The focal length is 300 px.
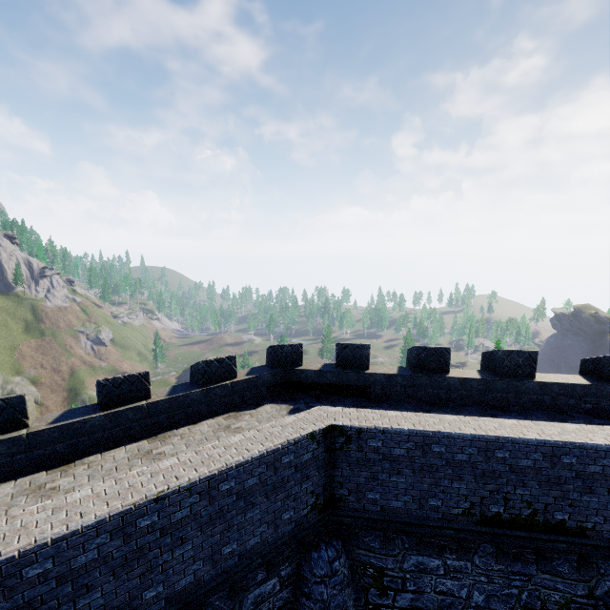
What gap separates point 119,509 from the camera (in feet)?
17.3

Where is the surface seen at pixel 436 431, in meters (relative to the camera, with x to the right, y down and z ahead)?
(3.32, 3.20, 7.72)

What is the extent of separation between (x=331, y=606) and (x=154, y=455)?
6206mm

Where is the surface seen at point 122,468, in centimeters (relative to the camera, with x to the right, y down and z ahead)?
(-468, 419, 782)

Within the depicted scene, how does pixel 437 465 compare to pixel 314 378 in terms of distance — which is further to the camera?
pixel 314 378

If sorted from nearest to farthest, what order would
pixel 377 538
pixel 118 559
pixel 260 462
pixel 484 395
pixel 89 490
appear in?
pixel 118 559 → pixel 89 490 → pixel 260 462 → pixel 377 538 → pixel 484 395

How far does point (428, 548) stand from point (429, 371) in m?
5.51

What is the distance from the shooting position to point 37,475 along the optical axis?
7566 mm

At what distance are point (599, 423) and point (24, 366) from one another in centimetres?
9955

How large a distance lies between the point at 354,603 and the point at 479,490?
5.07m

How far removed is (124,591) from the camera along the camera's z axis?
5.45 meters

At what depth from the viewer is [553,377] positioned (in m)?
11.3

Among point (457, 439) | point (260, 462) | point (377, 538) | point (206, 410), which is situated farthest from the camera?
point (206, 410)

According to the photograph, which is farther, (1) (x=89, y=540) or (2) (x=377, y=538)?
(2) (x=377, y=538)

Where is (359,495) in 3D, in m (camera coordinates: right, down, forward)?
(1.48, 5.12, 8.21)

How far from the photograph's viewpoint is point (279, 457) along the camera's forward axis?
7.18 m

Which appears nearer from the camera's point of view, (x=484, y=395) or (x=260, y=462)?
(x=260, y=462)

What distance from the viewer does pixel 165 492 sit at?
5691 mm

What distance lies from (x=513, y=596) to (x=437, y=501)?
3840mm

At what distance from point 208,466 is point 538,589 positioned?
9.72 m

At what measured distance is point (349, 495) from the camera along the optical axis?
27.1 feet

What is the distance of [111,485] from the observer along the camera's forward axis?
5.80m

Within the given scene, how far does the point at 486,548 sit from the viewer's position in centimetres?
841
